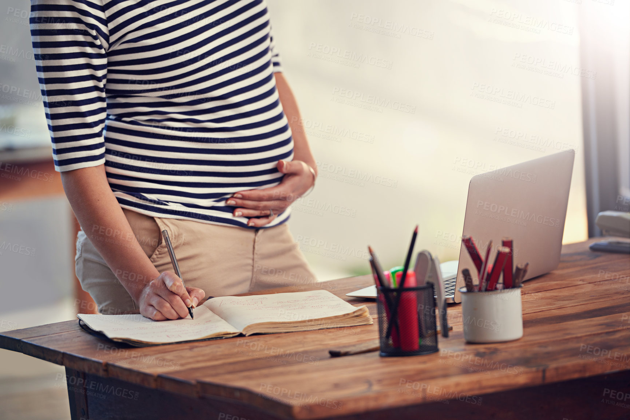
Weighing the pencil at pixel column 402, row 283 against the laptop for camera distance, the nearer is the pencil.
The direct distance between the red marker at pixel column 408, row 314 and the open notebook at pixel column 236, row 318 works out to 0.30 m.
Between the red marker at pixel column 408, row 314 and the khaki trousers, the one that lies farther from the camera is the khaki trousers.
